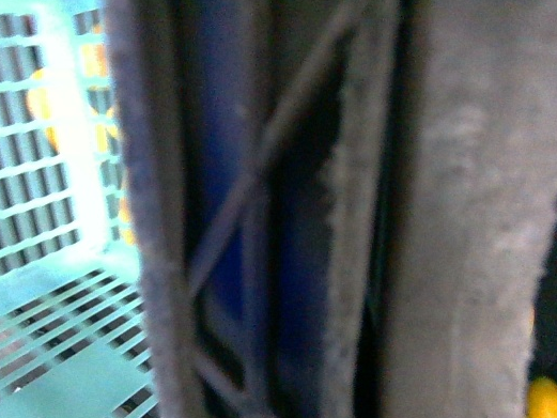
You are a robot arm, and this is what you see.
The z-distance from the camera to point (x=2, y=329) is 26.4 centimetres.
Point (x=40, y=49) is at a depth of 27.7 centimetres.
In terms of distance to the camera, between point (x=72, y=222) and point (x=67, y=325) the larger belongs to point (x=72, y=222).
